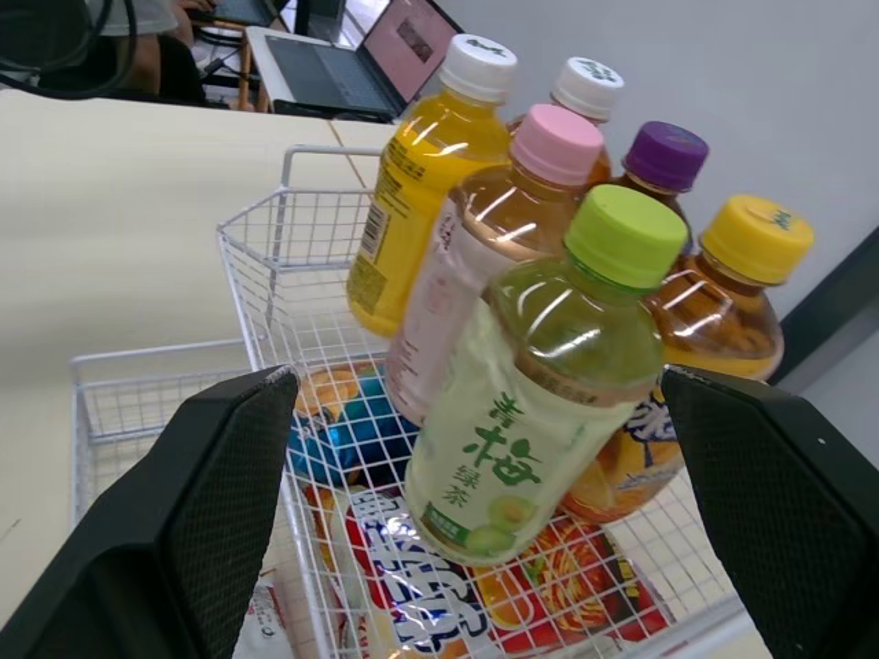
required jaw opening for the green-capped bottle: 5.7 cm
